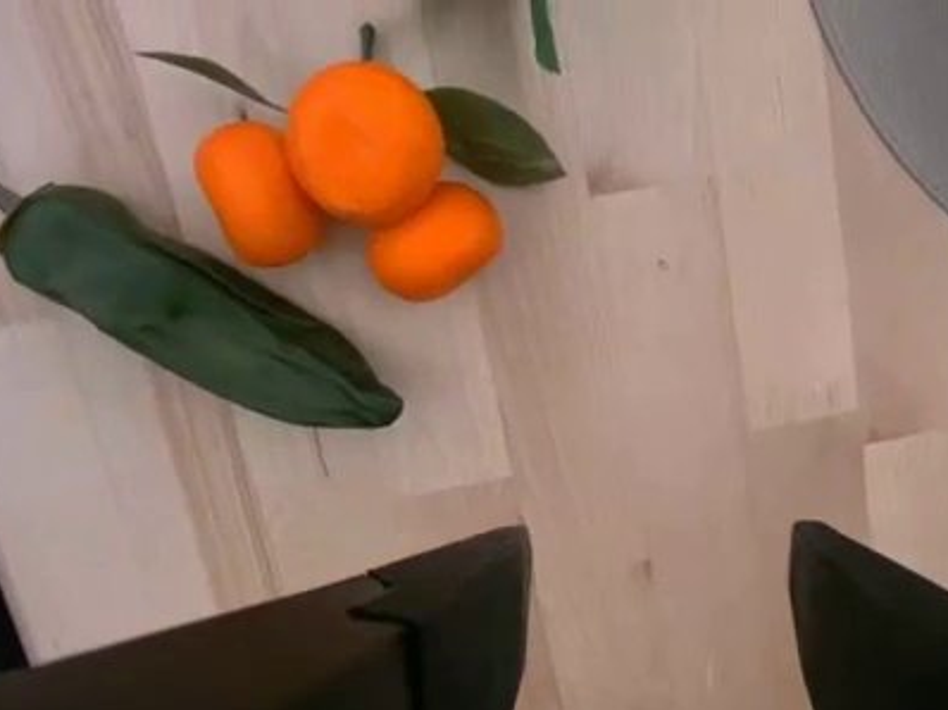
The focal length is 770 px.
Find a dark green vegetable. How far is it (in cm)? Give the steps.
Location: (172, 301)
Opposite edges: (143, 353), (202, 252)
Span in pixels = sqrt((202 - 143)^2 + (353 - 252)^2) = 117 px
Actual span: about 3.8 cm
Distance = focal length * actual span / span in pixels = 770 * 3.8 / 117 = 25.0 cm
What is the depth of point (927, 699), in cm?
6.5
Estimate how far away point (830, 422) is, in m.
0.31
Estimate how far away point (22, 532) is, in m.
0.27
